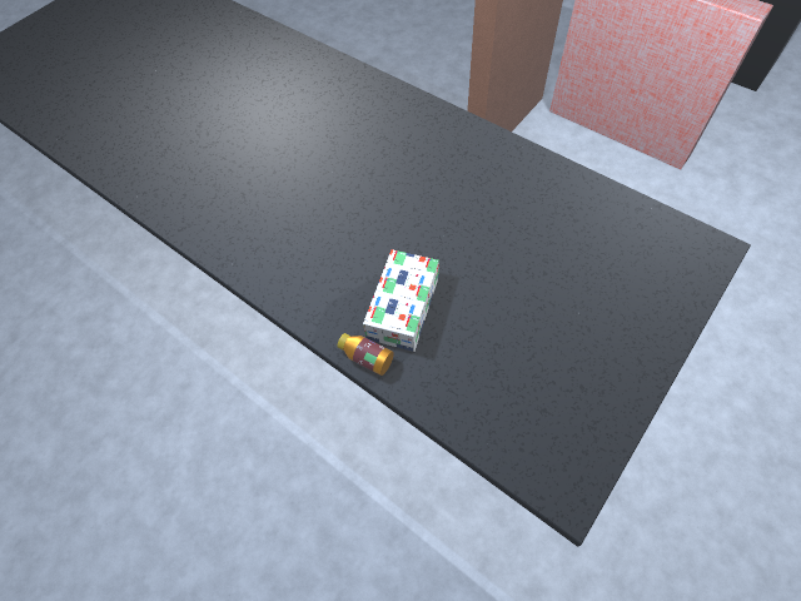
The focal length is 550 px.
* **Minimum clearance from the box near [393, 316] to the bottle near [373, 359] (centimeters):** 0.9 cm
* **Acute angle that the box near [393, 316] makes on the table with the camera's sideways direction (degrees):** 73°
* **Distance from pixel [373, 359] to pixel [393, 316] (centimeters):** 8.7 cm
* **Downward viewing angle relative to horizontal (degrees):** 60°
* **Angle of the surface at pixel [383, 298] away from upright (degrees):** 90°
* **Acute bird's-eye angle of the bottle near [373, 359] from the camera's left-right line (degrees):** 29°
